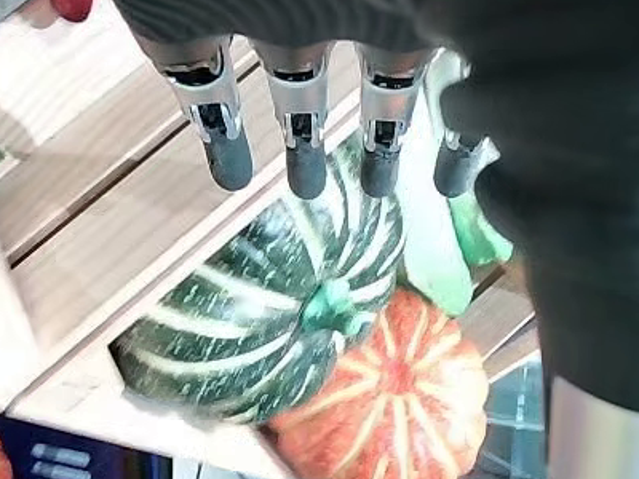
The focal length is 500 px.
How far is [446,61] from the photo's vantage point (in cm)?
33.7

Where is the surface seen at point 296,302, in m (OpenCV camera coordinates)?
(-0.014, 0.038, 0.296)

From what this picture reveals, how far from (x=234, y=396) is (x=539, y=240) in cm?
27.8

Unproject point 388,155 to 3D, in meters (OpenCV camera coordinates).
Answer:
(0.022, -0.026, 0.162)

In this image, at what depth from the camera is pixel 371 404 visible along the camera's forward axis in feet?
1.38

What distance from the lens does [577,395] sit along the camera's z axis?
66 mm

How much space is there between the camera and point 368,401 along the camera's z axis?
42.0cm

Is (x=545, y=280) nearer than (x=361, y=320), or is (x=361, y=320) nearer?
(x=545, y=280)

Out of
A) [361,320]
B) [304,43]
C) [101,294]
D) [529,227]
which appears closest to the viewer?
[529,227]

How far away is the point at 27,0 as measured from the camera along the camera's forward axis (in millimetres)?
266

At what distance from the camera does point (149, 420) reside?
28.8 centimetres

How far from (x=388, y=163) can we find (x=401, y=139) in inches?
0.40

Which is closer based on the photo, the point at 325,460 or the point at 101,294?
the point at 101,294

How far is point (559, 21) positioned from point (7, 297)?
9.18 inches

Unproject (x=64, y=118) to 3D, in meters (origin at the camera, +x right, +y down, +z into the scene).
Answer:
(-0.144, -0.066, 0.305)

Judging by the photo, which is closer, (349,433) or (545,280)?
(545,280)

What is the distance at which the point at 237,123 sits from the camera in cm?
14.6

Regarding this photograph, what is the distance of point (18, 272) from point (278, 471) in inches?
11.28

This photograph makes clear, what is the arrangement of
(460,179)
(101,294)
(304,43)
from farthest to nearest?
(101,294)
(460,179)
(304,43)

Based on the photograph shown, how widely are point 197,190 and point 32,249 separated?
3.44 inches

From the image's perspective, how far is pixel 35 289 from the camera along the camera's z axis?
0.769 ft

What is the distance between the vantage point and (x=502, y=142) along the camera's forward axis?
6.1cm
